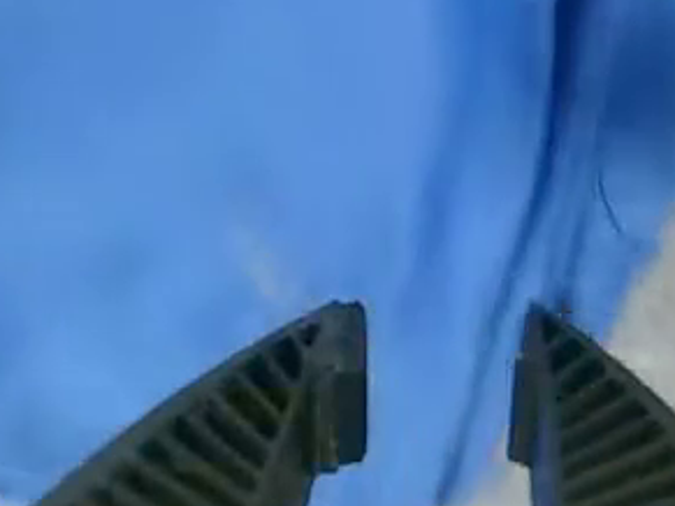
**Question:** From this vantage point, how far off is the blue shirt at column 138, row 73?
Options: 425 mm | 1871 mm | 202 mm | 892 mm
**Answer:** 202 mm

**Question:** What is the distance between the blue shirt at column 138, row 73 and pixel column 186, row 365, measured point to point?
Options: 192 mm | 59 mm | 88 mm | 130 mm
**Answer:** 59 mm

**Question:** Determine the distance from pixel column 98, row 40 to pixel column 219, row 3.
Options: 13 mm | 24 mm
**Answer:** 24 mm

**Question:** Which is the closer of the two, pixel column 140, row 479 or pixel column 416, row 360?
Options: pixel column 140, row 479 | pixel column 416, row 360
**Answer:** pixel column 140, row 479

